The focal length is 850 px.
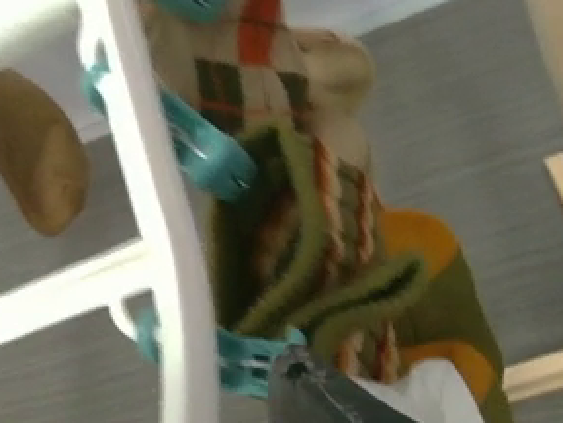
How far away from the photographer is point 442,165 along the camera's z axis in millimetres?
649

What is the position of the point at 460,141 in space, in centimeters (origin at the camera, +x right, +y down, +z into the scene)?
(12.5, -5.0, 65.2)

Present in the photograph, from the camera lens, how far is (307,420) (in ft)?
0.388

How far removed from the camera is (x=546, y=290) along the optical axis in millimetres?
588

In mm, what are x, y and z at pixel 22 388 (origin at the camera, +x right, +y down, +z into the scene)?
(-228, 157, 716)

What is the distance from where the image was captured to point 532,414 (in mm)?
560

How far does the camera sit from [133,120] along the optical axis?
0.189 m

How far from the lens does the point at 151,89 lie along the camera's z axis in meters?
0.195

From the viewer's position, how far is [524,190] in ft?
2.031

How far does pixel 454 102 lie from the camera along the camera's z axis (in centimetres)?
66.6

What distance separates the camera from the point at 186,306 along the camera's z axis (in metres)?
0.180
